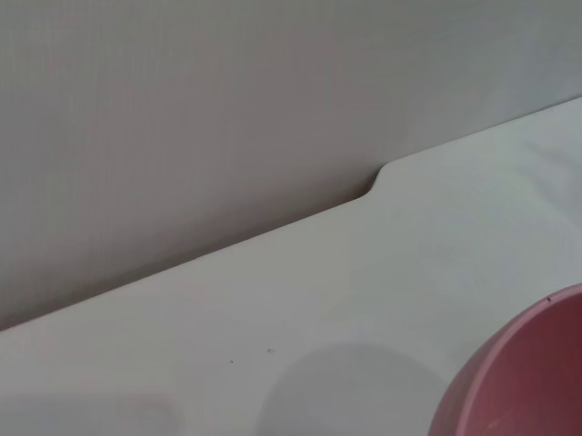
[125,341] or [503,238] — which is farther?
[503,238]

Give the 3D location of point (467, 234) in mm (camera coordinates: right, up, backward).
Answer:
(147, -12, -447)

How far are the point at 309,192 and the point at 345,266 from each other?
0.256 feet

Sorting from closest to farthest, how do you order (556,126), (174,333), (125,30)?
(125,30), (174,333), (556,126)

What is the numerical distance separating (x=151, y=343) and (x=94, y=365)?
33 mm

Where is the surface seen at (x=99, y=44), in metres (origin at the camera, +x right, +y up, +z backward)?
(-0.080, 0.076, -0.241)

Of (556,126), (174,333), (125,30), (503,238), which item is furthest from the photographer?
(556,126)

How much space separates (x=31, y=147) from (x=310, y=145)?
0.637ft

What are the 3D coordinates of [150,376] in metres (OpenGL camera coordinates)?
(-0.074, -0.086, -0.306)

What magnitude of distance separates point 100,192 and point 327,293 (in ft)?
0.53

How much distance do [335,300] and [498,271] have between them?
0.462 ft

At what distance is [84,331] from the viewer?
12.56 inches

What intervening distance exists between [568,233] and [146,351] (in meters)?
0.36

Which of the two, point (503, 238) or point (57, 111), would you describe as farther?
point (503, 238)

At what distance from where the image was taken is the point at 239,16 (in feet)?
0.90

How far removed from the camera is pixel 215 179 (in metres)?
0.36

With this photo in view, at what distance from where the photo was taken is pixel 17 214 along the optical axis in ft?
0.94

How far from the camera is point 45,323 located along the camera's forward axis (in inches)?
12.52

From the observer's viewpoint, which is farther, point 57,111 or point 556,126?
point 556,126

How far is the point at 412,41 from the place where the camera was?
14.85 inches

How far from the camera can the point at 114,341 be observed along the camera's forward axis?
318 mm

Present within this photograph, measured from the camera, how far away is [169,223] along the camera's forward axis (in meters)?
0.37

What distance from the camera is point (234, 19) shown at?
0.901 ft
